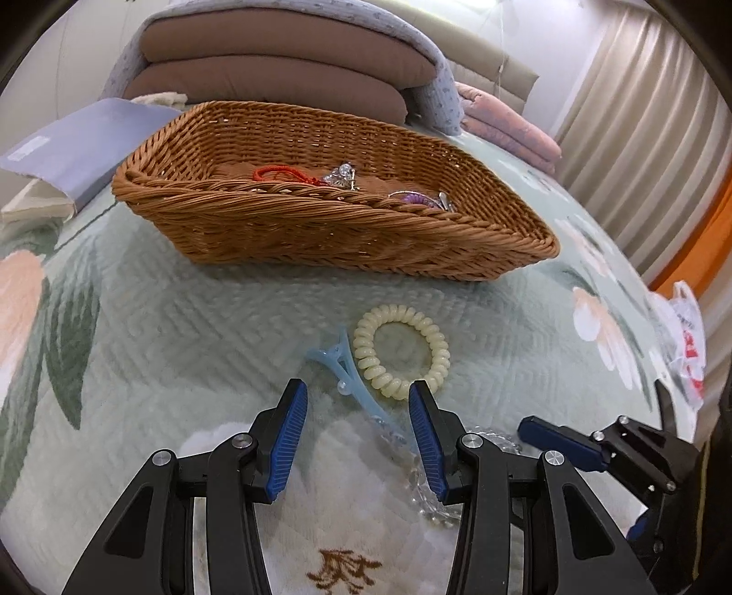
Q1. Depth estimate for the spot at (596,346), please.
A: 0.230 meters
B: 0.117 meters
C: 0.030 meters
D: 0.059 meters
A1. A

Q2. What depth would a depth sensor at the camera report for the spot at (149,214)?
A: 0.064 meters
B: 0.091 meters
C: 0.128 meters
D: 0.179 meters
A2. B

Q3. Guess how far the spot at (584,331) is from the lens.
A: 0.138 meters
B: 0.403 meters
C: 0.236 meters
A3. C

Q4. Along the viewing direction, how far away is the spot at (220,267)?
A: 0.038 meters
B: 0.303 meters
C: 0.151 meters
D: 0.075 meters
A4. C

